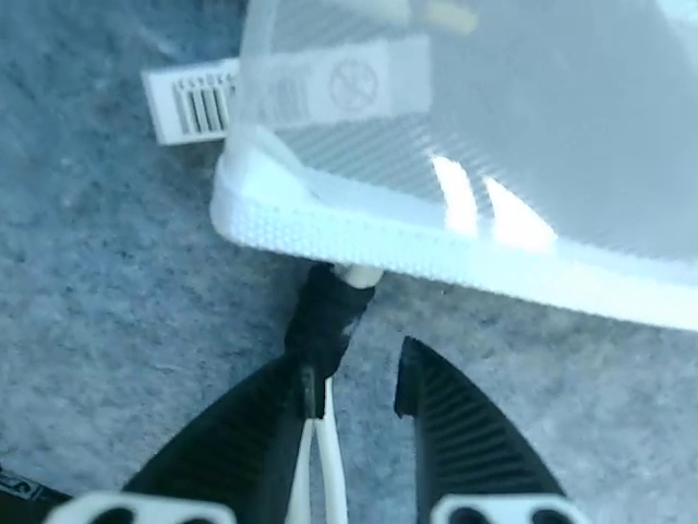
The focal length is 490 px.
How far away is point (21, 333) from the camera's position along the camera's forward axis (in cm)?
14.6

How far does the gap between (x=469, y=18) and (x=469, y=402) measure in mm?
84

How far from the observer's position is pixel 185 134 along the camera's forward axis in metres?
0.12

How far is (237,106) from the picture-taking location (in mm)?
116

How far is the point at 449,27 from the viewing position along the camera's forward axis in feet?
0.36

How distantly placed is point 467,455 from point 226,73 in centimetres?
9.5

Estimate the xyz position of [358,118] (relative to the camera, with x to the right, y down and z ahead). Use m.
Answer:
(-0.001, -0.035, 0.119)

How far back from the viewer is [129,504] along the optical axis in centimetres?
7.2

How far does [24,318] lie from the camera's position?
14.4cm

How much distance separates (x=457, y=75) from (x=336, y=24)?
0.098 feet

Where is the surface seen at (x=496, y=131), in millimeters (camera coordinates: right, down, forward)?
(32, -32, 120)

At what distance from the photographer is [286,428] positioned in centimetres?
10.2

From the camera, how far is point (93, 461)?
0.542 ft

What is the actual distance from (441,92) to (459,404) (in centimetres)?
7.1

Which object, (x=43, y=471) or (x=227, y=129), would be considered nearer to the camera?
(x=227, y=129)

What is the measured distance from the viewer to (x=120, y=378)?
15.1 centimetres

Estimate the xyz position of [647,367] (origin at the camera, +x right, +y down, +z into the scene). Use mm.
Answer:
(86, 32, 149)

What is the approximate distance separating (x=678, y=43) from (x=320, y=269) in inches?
3.95

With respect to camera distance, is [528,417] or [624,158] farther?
[528,417]

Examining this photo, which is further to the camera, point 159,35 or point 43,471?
point 43,471

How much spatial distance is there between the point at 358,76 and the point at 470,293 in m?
0.07
